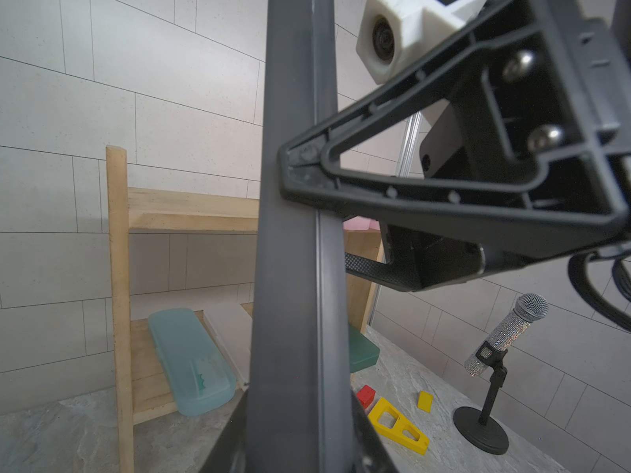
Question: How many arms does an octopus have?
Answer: An octopus has eight arms.

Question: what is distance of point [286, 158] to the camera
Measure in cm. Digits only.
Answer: 7.8

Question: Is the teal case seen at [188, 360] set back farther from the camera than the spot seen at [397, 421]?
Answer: no

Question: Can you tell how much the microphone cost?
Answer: No, I can't tell its price.

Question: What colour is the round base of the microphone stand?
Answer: The base of the microphone stand is black.

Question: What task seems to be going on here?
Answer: It's not certain, but I may be about to handle or tidy the items on and around the wooden shelf.

